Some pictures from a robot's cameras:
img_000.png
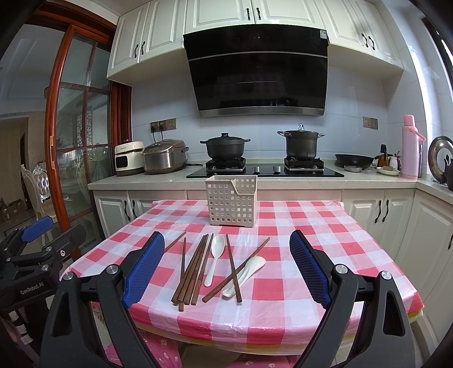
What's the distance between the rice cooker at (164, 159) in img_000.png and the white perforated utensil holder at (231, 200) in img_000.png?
Just about 698 millimetres.

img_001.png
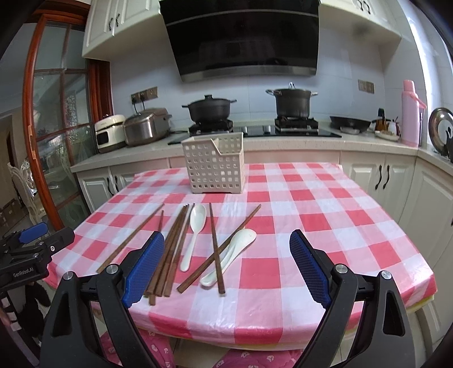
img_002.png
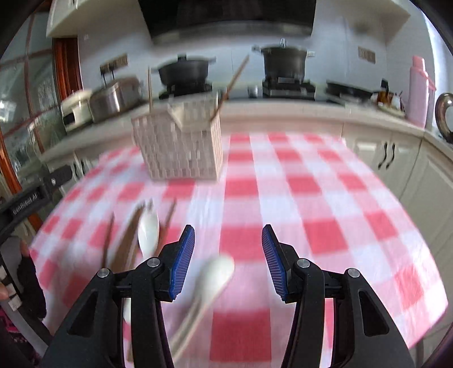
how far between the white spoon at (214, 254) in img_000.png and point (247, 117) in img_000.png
Roughly 1103 millimetres.

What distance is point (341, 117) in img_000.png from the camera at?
Approximately 1093 millimetres.

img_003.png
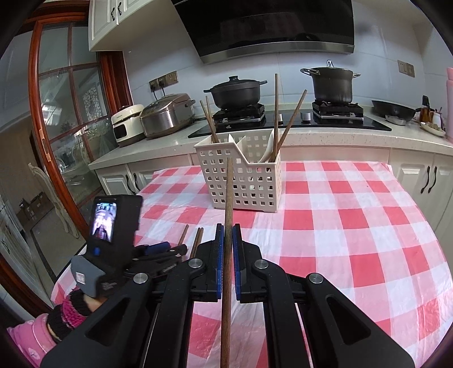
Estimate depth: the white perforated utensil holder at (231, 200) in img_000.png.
Roughly 515 millimetres from the viewpoint.

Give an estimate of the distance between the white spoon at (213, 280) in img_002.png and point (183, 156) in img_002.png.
Best guess: 208 millimetres.

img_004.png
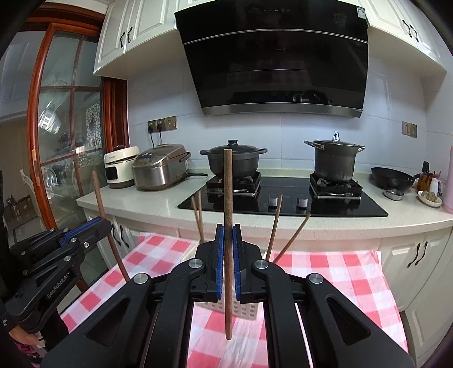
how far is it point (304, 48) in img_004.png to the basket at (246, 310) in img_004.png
I get 954 millimetres.

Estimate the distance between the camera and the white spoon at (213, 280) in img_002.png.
Depth: 166 millimetres.

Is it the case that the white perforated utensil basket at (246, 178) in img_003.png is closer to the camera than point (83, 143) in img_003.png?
Yes.

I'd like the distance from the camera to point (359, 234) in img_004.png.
Point (359, 234) in img_004.png sits about 405 millimetres away.

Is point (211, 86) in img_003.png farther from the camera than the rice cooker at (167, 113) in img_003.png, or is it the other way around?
Point (211, 86) in img_003.png.

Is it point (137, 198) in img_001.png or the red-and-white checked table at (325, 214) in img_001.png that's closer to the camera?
That would be the red-and-white checked table at (325, 214) in img_001.png.

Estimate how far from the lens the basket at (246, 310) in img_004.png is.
About 278 millimetres from the camera.

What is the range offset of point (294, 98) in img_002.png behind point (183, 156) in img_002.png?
263 millimetres.

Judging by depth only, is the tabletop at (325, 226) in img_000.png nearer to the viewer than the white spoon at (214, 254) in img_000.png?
No.

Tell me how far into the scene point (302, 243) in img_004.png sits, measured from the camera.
About 477 millimetres.

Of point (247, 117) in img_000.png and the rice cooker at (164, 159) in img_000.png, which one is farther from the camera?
It's point (247, 117) in img_000.png.

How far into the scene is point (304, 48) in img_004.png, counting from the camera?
It's 543 millimetres away.

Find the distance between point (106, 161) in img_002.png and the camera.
Roughly 493 millimetres.

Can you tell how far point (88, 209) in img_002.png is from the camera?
I'd estimate 289 millimetres.

